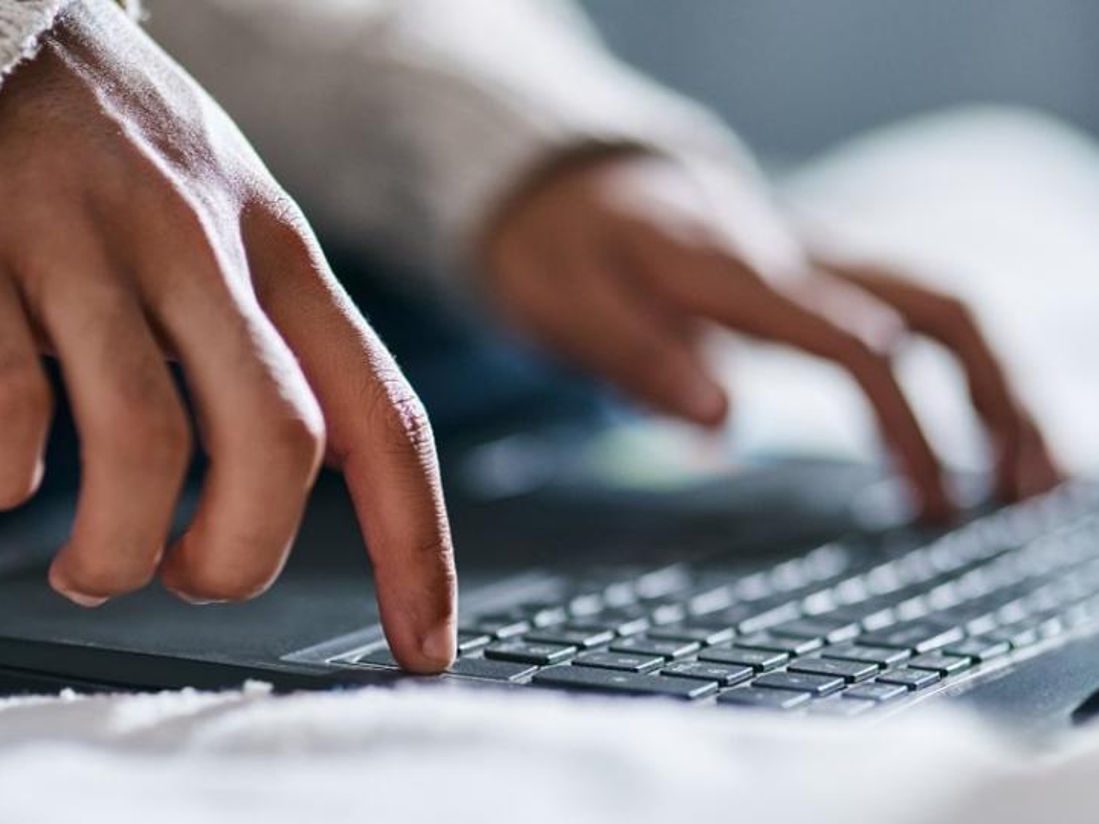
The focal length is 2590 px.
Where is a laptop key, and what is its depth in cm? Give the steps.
Location: (622, 682)
Endpoints: (531, 678), (715, 690)
Apparent size = sqrt((715 - 531)^2 + (690 - 678)^2) = 184 px
True size ≈ 3.2 cm
Distance = focal length * true size / apparent size = 2590 * 3.2 / 184 = 45.0 cm
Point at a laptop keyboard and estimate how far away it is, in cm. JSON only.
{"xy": [852, 612], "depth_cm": 51.8}
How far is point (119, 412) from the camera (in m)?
0.391
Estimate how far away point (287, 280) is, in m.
0.425
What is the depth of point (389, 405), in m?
0.420
